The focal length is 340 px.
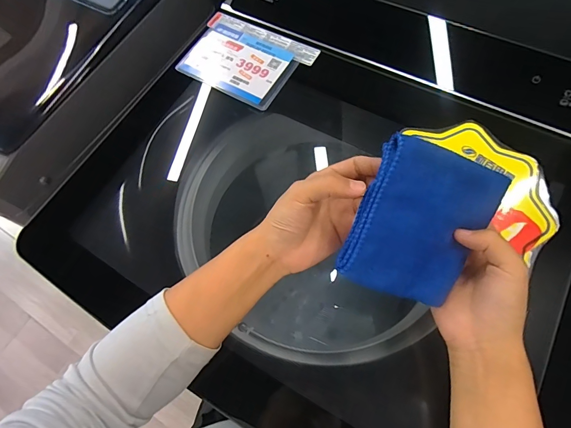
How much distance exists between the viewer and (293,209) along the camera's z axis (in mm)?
280

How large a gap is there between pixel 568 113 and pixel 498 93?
0.151m

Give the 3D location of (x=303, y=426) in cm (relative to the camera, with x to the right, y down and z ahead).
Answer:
(3.2, 38.1, 60.2)

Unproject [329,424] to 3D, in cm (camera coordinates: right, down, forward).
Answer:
(7.8, 37.1, 59.2)

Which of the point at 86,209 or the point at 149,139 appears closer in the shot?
the point at 86,209

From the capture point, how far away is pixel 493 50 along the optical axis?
0.794 meters

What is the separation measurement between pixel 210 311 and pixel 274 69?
35.1cm

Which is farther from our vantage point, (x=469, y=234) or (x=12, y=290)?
(x=12, y=290)

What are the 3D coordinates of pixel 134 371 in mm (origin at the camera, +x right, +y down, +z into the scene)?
(-128, 134, 286)

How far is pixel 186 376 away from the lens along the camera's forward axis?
0.318 m

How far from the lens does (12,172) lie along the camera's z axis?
50.0 centimetres

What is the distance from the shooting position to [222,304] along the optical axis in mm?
303

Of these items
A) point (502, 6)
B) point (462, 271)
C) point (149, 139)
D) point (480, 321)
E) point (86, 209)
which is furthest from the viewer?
point (502, 6)

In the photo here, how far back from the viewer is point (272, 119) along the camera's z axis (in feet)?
2.040

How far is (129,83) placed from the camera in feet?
2.080

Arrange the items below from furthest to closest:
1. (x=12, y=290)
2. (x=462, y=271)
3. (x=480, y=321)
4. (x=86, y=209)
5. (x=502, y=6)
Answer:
(x=12, y=290) → (x=502, y=6) → (x=86, y=209) → (x=462, y=271) → (x=480, y=321)

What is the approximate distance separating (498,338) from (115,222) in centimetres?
45.8

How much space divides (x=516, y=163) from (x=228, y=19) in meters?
0.453

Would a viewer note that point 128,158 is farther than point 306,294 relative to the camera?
No

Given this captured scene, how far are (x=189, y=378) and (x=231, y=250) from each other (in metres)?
0.132

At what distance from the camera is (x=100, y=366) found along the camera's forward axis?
28.8 cm

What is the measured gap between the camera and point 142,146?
0.490 m

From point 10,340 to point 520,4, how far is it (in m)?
2.056
